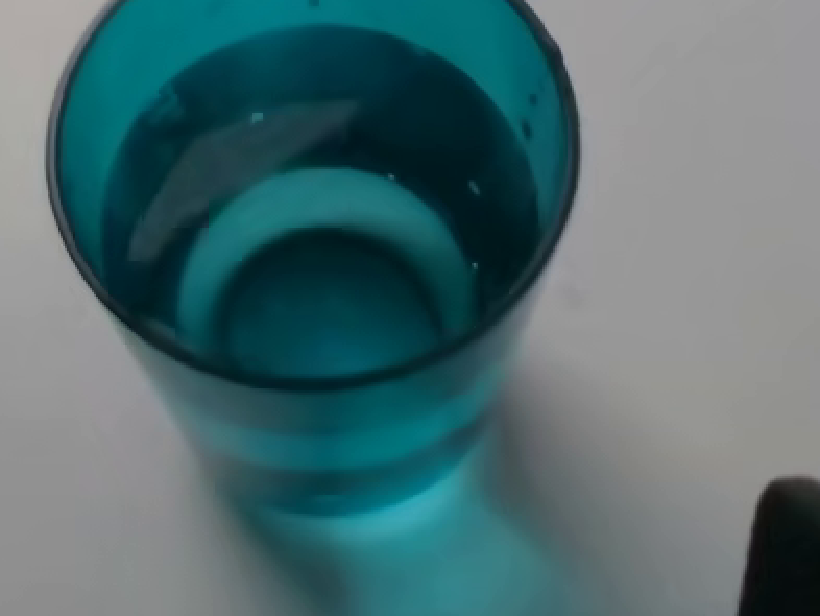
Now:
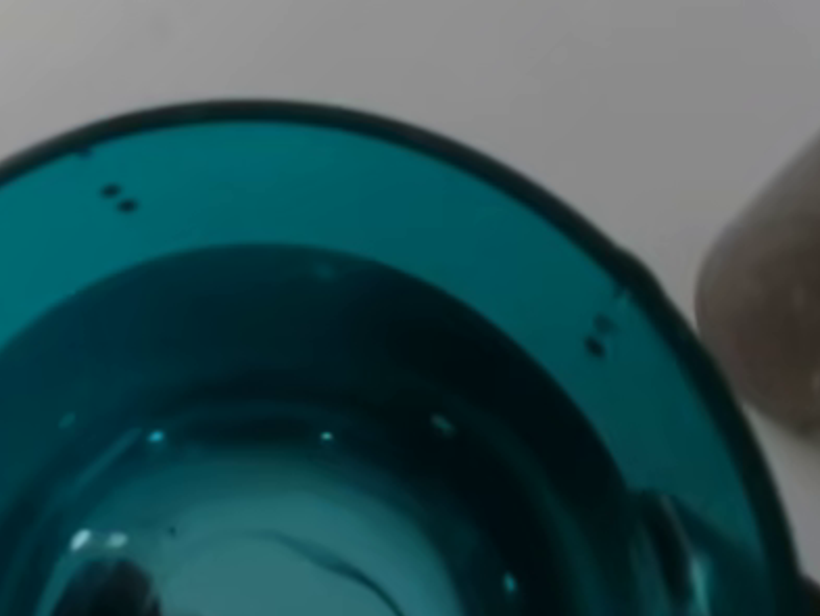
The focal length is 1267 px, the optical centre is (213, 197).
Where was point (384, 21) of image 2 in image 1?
out of view
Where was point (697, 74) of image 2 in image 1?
out of view
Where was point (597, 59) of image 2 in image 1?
out of view
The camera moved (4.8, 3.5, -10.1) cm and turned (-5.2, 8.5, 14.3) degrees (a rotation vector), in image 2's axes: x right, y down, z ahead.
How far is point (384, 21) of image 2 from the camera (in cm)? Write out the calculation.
Same point in image 1: out of view, so can't triangulate
Depth by eye ≈ 34.5 cm
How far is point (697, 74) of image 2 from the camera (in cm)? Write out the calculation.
Same point in image 1: out of view, so can't triangulate
Depth by eye ≈ 33.1 cm
